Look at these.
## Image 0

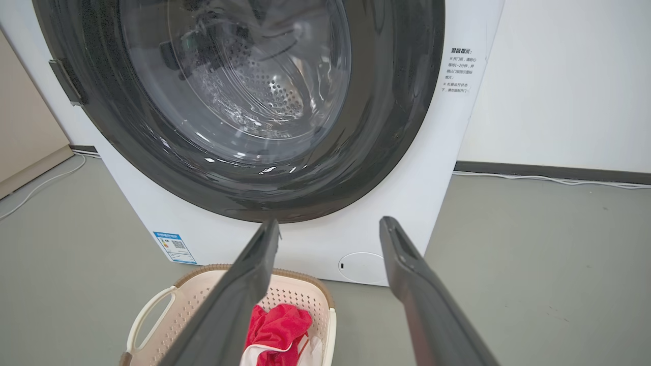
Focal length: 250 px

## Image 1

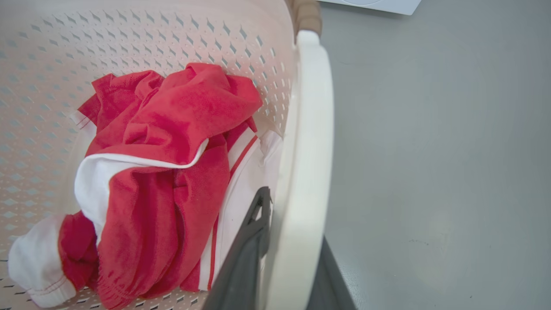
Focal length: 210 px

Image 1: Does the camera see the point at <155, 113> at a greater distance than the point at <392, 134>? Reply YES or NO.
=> NO
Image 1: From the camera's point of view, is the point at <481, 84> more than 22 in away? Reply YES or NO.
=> NO
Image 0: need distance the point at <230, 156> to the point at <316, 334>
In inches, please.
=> Around 14 in.
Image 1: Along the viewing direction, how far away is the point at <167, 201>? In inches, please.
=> I'd say 6 in.
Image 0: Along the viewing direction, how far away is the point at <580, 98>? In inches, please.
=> Estimated at 29 in.
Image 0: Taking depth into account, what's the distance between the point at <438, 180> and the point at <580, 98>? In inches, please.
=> Just about 31 in.
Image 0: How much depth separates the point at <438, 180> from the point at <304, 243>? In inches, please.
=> 5 in, approximately.
